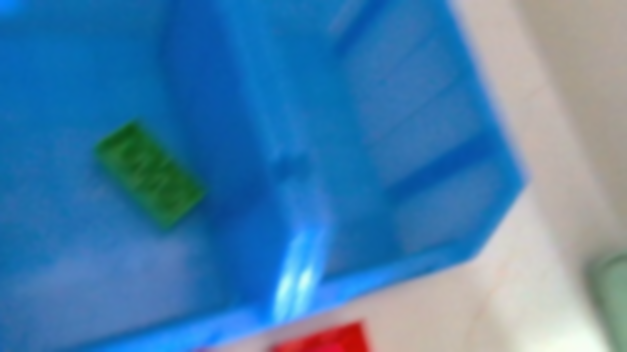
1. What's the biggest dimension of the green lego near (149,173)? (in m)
about 0.063 m
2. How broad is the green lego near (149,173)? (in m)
about 0.032 m
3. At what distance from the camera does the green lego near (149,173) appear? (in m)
about 0.258 m
